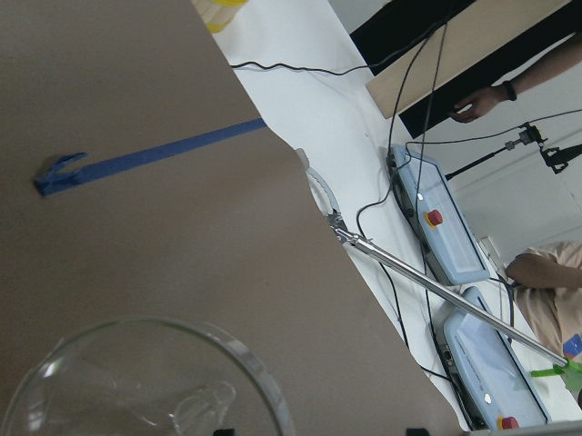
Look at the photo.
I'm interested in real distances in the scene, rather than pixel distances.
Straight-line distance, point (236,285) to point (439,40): 29 in.
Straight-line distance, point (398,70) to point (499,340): 23 in.
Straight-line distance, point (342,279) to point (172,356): 7 in.
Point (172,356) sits 9 in from the camera.
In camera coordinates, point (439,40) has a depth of 32 in.
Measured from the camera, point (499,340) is 31 in away.
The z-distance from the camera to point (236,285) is 11 in.
